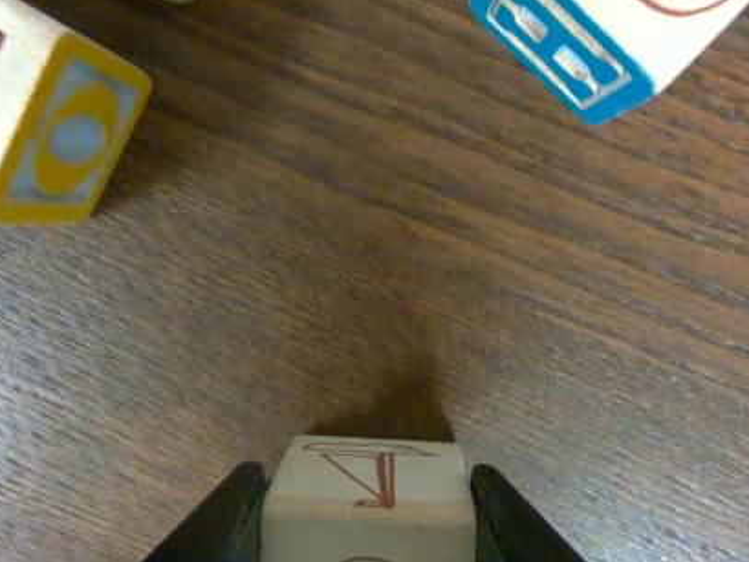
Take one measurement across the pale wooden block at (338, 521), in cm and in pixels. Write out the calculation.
Actual size ≈ 2.8 cm
Opposite edges: (262, 521), (473, 521)
Size in pixels = 473 − 262 = 211 px
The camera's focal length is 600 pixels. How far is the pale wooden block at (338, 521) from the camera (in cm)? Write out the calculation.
Depth = focal length × actual size ÷ size in pixels = 600 × 2.8 ÷ 211 = 8.0 cm
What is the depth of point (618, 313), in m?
0.11
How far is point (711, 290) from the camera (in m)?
0.10
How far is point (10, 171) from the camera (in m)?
0.08
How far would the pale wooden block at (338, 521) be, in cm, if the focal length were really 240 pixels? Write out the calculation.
Depth = focal length × actual size ÷ size in pixels = 240 × 2.8 ÷ 211 = 3.2 cm
